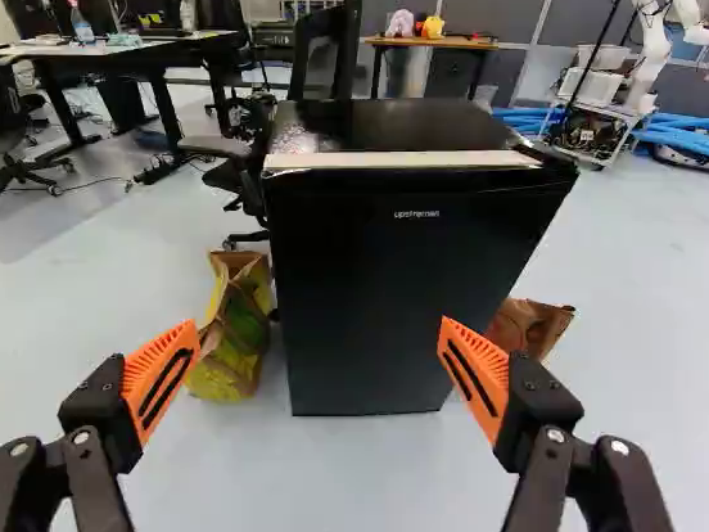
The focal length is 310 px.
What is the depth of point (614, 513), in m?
0.09
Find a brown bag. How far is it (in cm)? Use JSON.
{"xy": [529, 327], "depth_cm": 92.3}
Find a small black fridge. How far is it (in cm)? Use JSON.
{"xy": [412, 207], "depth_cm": 46.3}
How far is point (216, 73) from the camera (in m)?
2.24
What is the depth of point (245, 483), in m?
0.81
